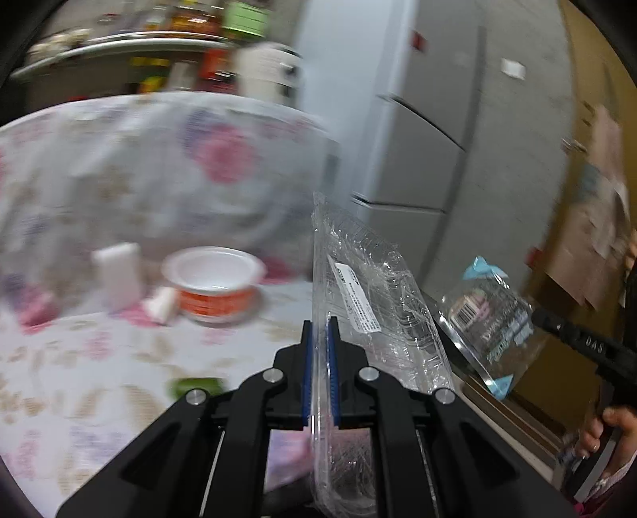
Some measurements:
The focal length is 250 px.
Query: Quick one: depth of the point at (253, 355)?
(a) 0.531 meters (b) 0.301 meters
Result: (b)
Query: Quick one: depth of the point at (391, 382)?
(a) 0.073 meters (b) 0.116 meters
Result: (a)
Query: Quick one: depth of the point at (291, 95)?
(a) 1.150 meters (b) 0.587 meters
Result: (b)
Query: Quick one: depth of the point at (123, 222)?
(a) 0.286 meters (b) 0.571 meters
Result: (a)
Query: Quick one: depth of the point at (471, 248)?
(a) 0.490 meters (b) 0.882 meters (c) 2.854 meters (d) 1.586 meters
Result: (b)
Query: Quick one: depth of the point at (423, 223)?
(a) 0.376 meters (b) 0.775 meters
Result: (b)
